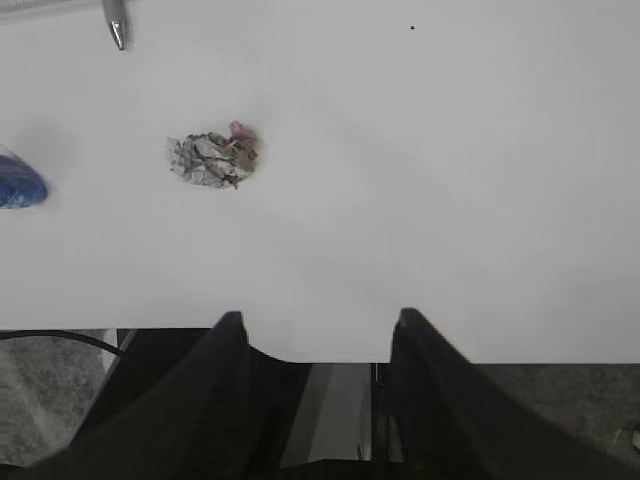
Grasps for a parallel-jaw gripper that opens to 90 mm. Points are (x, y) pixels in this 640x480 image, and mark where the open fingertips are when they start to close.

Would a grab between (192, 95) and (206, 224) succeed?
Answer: Yes

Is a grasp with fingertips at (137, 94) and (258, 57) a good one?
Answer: No

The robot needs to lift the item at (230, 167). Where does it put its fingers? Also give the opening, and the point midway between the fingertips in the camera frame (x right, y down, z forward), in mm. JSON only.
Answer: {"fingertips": [[214, 114], [218, 204]], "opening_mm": 57, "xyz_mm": [-67, -39, 311]}

